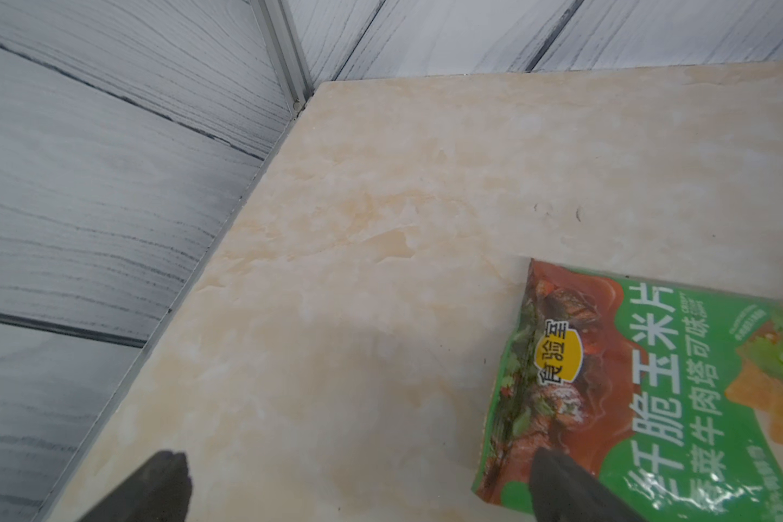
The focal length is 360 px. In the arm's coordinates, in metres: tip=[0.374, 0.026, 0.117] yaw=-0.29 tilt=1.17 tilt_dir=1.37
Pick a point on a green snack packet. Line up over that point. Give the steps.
Green snack packet: at (690, 391)
Going straight down, the gripper lands at: (389, 509)
Gap right in the image: about 0.128 m
Gap up in the image: about 0.030 m
Image right, in the arm's axes = (cos(yaw), sin(yaw)) = (cos(-0.29), sin(-0.29)) = (0.958, -0.286)
Image up, in the arm's axes = (-sin(yaw), cos(yaw)) = (0.286, 0.958)
Move = gap right * image right + gap up * image up = 0.128 * (0.958, -0.286) + 0.030 * (0.286, 0.958) = (0.131, -0.008) m
Target = tip + move = (0.374, 0.026) + (0.131, -0.008) = (0.505, 0.018) m
Distance to move = sqrt(0.131^2 + (-0.008)^2) = 0.131 m
Lined up before moving (within 0.02 m)? 0.131 >= 0.02, so no
